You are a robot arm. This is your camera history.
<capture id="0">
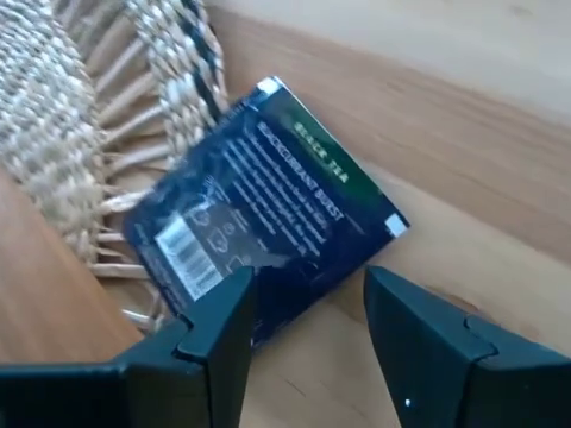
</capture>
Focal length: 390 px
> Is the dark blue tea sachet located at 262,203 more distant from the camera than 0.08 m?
Yes.
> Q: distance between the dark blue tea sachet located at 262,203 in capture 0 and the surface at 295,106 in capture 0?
0.032 m.
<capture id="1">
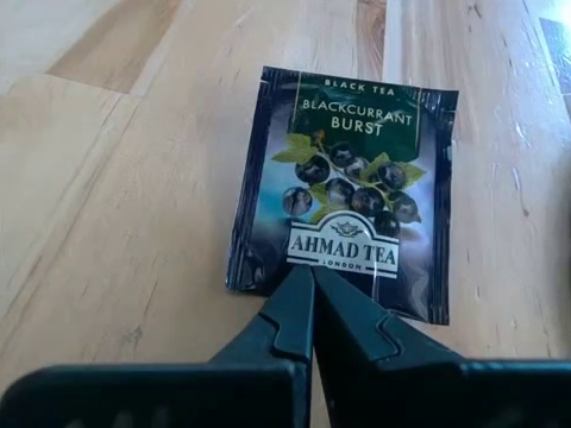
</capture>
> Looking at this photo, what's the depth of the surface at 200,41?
0.186 m.
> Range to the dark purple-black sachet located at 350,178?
0.122 m.
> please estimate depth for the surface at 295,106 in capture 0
0.120 m.
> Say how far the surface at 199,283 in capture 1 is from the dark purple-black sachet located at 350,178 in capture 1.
0.060 m.
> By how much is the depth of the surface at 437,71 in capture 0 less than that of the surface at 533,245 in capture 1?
0.040 m.
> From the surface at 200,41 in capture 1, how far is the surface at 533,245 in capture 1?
0.175 m.
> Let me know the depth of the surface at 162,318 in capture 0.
0.138 m.
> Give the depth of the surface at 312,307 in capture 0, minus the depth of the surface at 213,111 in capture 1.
-0.044 m.
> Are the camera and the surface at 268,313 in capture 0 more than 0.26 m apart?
No.
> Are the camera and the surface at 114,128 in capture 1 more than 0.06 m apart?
Yes.
